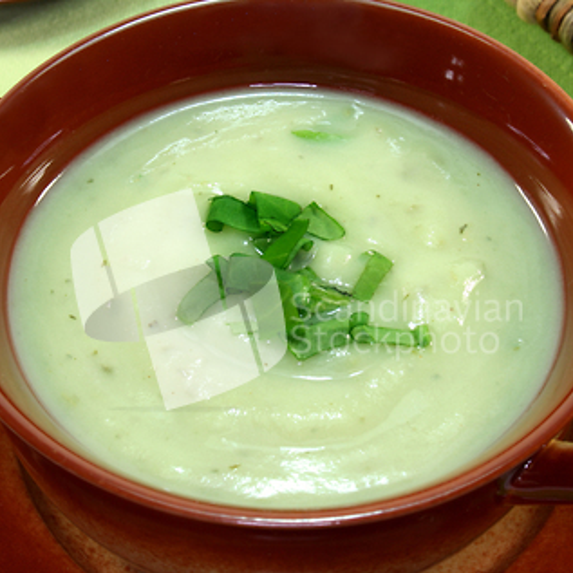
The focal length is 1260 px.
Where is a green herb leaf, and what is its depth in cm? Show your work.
Location: (393, 335)
Edges: (351, 333), (431, 337)
Size in pixels = sqrt((431 - 351)^2 + (337 - 333)^2) = 80 px
Actual size ≈ 1.6 cm
Depth = focal length * actual size / size in pixels = 1260 * 1.6 / 80 = 25.2 cm
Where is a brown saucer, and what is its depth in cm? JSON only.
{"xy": [46, 566], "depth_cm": 24.3}
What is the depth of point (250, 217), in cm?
27.7
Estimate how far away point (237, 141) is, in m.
0.300
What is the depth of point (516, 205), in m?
0.288
